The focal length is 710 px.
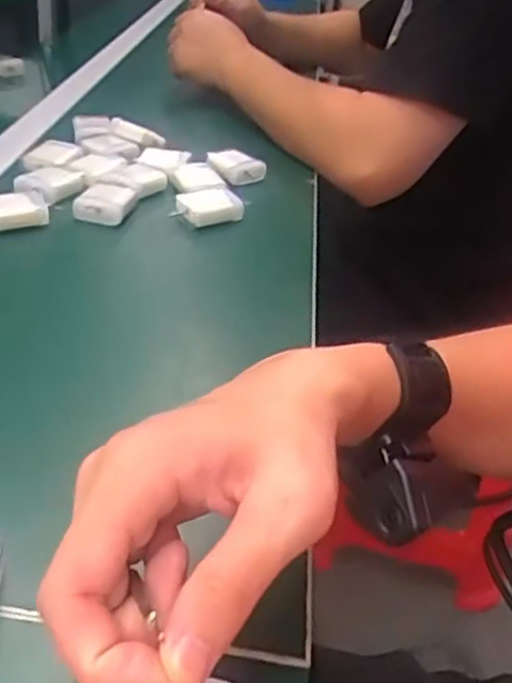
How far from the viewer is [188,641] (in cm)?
21.0

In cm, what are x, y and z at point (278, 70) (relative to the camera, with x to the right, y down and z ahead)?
(2.6, -31.1, 80.5)

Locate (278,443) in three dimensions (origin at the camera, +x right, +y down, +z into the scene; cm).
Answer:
(0.7, 3.4, 24.4)

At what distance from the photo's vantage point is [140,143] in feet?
2.303

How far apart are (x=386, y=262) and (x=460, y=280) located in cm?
10.1

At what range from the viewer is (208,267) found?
0.630 metres

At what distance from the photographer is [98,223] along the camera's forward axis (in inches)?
23.27

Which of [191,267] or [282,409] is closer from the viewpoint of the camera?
[282,409]

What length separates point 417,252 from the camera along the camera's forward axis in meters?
0.825

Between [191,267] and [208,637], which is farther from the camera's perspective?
[191,267]

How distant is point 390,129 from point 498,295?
11.70 inches

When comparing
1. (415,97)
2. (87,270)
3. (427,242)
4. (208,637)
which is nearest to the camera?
(208,637)

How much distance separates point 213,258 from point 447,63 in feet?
0.942

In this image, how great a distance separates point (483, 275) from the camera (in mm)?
861

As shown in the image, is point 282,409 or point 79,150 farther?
point 79,150

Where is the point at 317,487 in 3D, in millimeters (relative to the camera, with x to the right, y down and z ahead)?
(19, 46, 230)

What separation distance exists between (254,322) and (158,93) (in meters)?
0.441

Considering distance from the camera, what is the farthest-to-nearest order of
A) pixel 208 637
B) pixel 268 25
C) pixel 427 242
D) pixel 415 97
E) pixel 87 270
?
pixel 268 25 > pixel 427 242 > pixel 415 97 > pixel 87 270 > pixel 208 637

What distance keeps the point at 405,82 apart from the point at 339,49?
0.512 meters

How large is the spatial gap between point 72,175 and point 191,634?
19.71 inches

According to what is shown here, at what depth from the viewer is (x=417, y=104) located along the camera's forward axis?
662 millimetres

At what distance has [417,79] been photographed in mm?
655

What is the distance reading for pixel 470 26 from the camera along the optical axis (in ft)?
2.126
